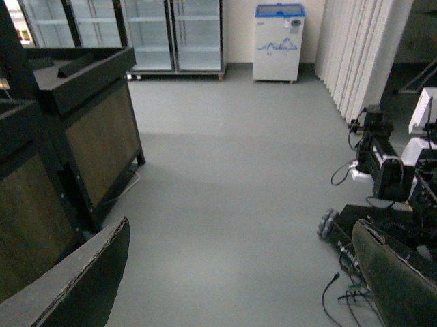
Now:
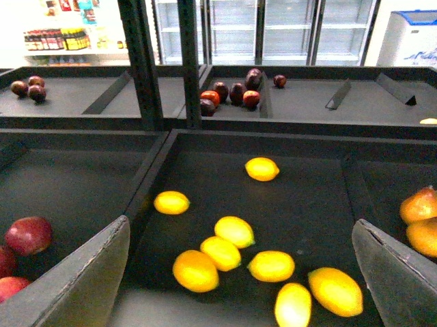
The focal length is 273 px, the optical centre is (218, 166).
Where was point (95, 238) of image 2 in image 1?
on the gripper
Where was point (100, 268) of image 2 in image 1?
on the gripper
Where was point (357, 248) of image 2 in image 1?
on the gripper
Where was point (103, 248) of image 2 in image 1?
on the gripper
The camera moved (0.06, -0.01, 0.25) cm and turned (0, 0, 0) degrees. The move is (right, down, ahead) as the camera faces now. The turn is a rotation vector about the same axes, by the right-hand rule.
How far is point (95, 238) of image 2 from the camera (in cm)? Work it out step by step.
Same point in image 1: it moves with the camera, so can't triangulate
Depth by eye ≈ 8.3 cm
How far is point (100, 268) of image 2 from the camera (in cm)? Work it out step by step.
Same point in image 1: it moves with the camera, so can't triangulate
Depth by eye ≈ 7.8 cm
